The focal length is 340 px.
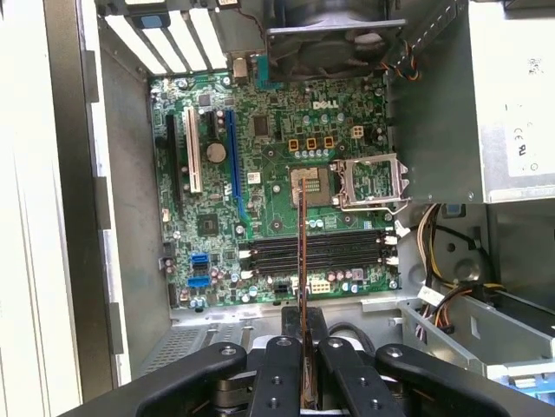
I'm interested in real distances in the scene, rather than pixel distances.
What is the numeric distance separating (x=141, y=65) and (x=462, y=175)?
0.300 m

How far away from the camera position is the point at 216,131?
1.162 feet

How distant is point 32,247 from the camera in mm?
366

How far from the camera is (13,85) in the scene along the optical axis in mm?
361

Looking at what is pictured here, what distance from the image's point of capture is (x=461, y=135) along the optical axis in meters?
0.239

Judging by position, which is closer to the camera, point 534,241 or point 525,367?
point 525,367

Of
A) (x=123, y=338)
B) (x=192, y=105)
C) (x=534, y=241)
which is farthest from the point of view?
(x=192, y=105)

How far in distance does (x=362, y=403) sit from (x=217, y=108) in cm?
32.7

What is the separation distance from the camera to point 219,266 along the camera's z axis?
361 millimetres

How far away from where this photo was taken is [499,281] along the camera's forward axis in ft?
1.168

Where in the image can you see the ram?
(303, 252)

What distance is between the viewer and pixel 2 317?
0.368 metres

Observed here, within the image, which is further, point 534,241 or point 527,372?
point 534,241

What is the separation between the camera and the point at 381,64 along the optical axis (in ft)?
1.052

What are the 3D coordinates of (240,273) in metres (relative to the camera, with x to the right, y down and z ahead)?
(-0.039, 0.064, 0.360)

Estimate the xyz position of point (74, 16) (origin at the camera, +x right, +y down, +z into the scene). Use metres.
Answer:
(-0.120, -0.114, 0.199)

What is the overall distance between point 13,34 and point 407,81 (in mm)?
408

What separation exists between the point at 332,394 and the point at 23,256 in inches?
15.61
